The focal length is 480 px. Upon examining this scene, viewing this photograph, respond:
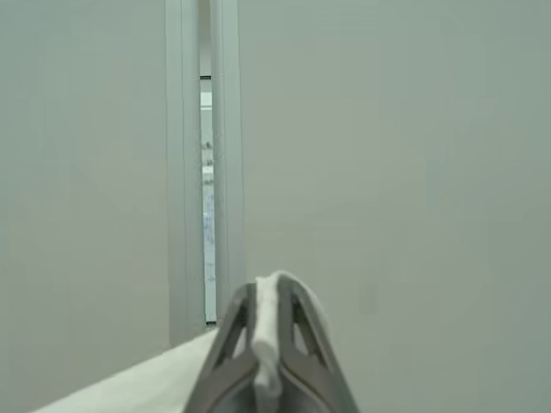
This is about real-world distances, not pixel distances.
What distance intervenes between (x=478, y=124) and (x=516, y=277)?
0.172 metres

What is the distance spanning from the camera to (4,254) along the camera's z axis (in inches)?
19.84

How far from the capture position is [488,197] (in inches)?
20.87

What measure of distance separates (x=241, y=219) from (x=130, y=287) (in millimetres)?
142

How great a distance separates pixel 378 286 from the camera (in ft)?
1.679

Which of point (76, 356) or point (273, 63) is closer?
point (76, 356)

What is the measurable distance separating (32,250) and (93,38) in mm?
255

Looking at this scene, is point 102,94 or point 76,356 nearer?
point 76,356

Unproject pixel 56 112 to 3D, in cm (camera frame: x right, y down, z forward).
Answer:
(-25.1, -10.8, 54.3)

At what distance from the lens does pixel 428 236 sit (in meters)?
0.523

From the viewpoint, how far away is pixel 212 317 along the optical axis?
0.500m

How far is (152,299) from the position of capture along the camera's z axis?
0.500 meters

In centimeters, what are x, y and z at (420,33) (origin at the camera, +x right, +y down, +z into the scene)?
(16.1, -19.2, 55.6)

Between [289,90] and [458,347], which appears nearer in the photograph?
[458,347]

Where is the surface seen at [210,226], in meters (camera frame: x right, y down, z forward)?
(-0.072, 0.023, 0.524)

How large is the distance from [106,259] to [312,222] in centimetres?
23.0

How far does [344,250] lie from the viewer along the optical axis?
0.519m

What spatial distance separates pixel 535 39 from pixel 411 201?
227 millimetres

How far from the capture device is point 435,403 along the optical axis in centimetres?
48.3

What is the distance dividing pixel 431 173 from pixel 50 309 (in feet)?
1.447

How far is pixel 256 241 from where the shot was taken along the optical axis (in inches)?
20.49
